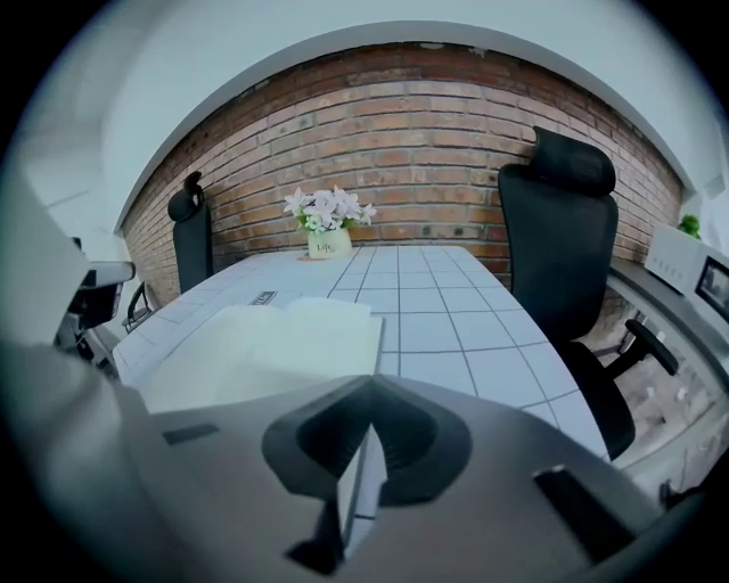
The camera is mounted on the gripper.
The actual distance between the notebook at pixel 273,342 and the surface at 400,132 is close to 0.625 m.
Relative to the camera, the notebook at pixel 273,342 sits at a depth of 0.184 m.
The distance separating the surface at 336,224 and the surface at 311,205 is roughly 0.081 m.
The vector from the surface at 482,152 to the surface at 376,175 has a length of 0.352 m.
Of the pair the surface at 336,224 and the surface at 223,246, the one farther out is the surface at 223,246.
The surface at 376,175 has a depth from the camera of 0.490 m.
In this image, the surface at 498,261 is behind the surface at 400,132 by roughly 0.133 m.
The surface at 482,152 sits 0.393 m from the camera.
